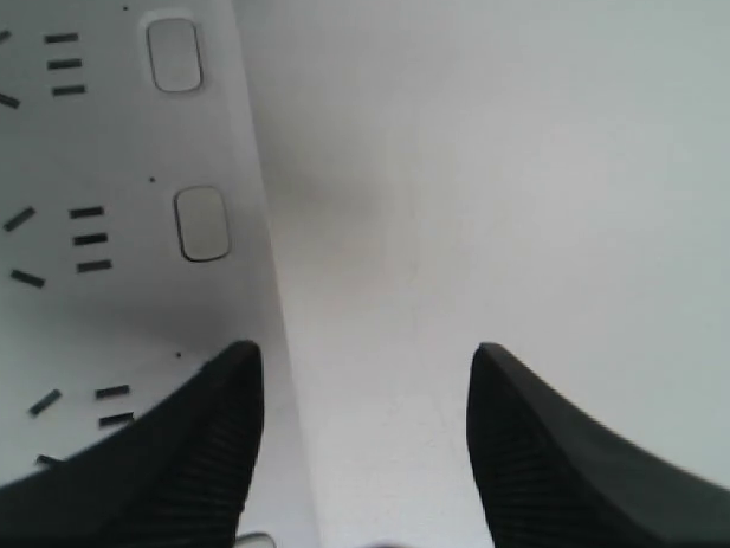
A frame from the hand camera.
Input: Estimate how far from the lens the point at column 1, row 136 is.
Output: 13.4 centimeters or so.
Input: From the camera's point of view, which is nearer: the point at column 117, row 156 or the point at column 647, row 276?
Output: The point at column 117, row 156, I think.
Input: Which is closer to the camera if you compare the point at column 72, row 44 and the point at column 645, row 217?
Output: The point at column 72, row 44 is nearer.
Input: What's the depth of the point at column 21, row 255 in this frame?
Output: The depth is 13.4 centimeters.
